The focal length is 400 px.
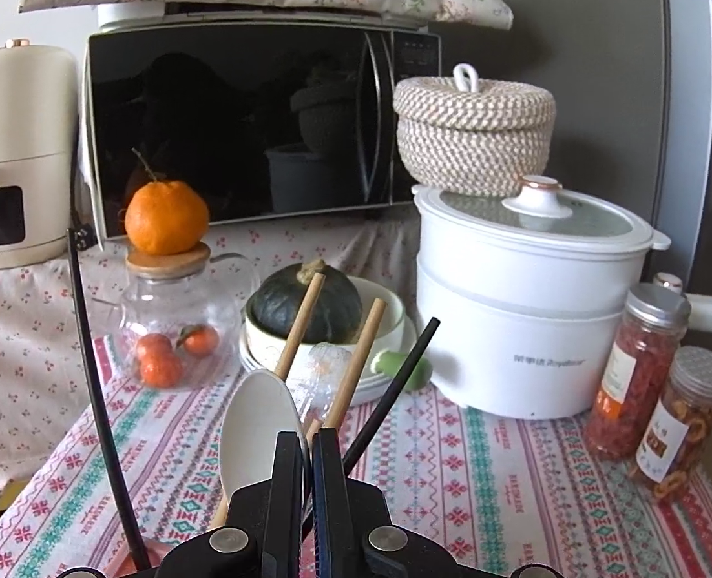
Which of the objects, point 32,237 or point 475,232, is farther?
point 32,237

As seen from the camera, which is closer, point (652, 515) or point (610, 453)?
point (652, 515)

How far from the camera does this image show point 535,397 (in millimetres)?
393

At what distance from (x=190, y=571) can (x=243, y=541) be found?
0.013 metres

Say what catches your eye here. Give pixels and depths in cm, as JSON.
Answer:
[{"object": "white electric pot", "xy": [530, 306], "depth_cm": 36.3}, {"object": "white spoon", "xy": [256, 428], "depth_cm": 16.4}]

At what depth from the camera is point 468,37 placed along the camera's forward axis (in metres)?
0.761

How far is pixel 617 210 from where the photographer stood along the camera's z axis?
441 millimetres

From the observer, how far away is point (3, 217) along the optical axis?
47.4 centimetres

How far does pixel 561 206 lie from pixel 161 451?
423 millimetres

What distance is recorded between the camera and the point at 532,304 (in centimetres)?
36.2

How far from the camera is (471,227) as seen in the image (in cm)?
36.9

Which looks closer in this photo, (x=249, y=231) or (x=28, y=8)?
(x=28, y=8)

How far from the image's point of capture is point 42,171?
50.0cm

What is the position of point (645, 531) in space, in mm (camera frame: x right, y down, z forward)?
(231, 182, 287)

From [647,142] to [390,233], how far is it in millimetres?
401

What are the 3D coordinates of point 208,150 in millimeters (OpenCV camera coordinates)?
(-169, -164, 525)

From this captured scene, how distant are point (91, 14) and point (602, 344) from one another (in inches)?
35.95

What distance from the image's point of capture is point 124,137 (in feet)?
1.541
